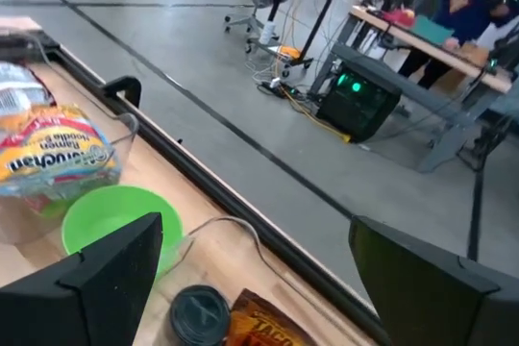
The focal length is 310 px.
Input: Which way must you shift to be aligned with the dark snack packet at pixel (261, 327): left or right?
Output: From what I can see, right.
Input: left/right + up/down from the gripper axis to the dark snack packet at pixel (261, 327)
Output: To center the dark snack packet at pixel (261, 327) on the tool axis, the gripper moves 1.6 cm to the right and 15.0 cm down.
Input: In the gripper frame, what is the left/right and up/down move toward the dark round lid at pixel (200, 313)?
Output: You'd go 3.1 cm to the left and 11.4 cm down.
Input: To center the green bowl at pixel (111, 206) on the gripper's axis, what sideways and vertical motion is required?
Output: Aligning the claw with the green bowl at pixel (111, 206) in the gripper's frame takes 14.8 cm to the left and 10.8 cm down.
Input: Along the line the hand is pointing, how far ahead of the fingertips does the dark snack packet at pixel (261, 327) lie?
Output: That'd be 9.7 cm.
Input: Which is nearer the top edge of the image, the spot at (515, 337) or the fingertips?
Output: The fingertips are closer to the top edge than the spot at (515, 337).
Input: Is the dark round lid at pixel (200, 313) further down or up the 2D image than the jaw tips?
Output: The dark round lid at pixel (200, 313) is further down in the 2D image.
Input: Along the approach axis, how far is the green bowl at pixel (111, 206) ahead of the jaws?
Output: 23.1 cm or so.
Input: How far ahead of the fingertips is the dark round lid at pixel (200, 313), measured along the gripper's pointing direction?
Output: 7.5 cm ahead.
